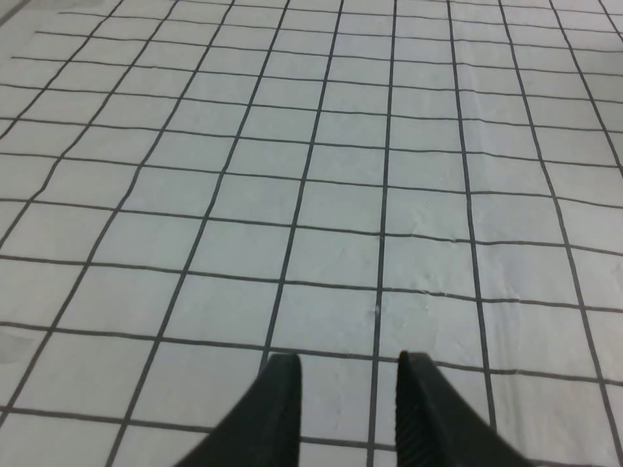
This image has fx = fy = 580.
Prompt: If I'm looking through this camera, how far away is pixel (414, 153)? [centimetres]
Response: 37.2 cm

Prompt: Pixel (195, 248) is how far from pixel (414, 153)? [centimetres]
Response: 15.3 cm

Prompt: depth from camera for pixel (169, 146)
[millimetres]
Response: 372 mm

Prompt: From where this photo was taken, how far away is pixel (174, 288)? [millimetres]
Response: 287 mm

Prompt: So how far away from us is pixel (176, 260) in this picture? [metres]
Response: 0.301 m

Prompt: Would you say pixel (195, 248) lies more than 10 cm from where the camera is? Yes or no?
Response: Yes

